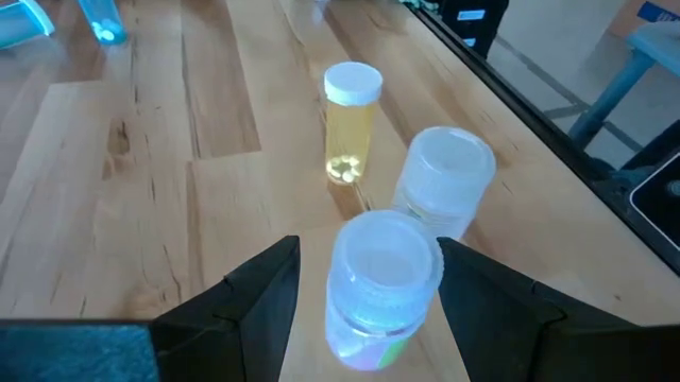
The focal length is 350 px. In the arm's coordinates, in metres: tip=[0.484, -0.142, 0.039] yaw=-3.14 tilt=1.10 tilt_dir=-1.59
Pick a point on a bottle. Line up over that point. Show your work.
Bottle: at (353, 80)
Going straight down, the gripper lands at: (374, 253)
Error right in the image ≈ -0.006 m
Error up in the image ≈ 0.081 m
Image right, in the arm's axes = (cos(yaw), sin(yaw)) = (cos(-3.14), sin(-3.14)) = (-1.000, -0.002)
Image up, in the arm's axes = (-sin(yaw), cos(yaw)) = (0.002, -1.000)
Move = error right × image right + error up × image up = -0.006 × (-1.000, -0.002) + 0.081 × (0.002, -1.000) = (0.006, -0.081) m
Goal = tip + move = (0.484, -0.142) + (0.006, -0.081) = (0.490, -0.223) m
Length of the move = √(0.006² + (-0.081)²) = 0.081 m
Lined up before the move (within 0.02 m)? 0.081 ≥ 0.02, so no
